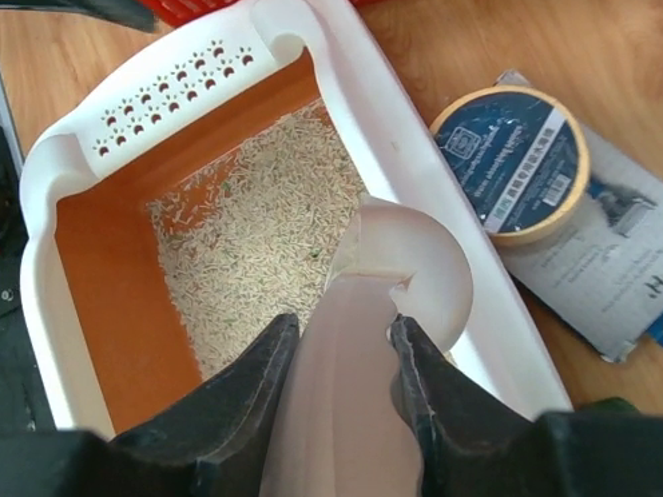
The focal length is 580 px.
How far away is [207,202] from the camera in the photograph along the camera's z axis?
0.511 m

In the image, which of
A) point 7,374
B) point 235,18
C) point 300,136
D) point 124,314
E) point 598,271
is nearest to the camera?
point 598,271

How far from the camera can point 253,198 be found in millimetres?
495

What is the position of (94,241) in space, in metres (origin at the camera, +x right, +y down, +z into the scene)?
(-0.185, -0.005, 0.451)

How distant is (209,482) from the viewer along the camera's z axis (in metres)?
0.057

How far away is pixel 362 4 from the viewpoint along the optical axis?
0.500 metres

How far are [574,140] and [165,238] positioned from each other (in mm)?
346

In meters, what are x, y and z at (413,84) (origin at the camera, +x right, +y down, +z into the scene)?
(0.069, -0.136, 0.479)

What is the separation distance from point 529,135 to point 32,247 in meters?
0.338

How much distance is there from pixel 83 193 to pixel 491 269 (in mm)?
317

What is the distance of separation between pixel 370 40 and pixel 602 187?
185 millimetres

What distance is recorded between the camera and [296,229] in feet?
1.543

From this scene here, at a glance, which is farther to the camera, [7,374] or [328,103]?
[7,374]

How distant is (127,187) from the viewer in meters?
0.505

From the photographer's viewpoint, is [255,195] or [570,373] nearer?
[570,373]

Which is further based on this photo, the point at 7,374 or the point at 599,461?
the point at 7,374

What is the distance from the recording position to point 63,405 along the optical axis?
331mm

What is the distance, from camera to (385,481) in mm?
86

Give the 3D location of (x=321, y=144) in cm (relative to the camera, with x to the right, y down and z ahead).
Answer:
(-0.8, -8.6, 48.3)

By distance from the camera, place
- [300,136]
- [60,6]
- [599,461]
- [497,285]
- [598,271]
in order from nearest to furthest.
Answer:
[599,461], [60,6], [497,285], [598,271], [300,136]

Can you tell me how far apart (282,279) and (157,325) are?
111mm

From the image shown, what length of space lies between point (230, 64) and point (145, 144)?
0.286 ft

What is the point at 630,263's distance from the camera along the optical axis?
375 millimetres
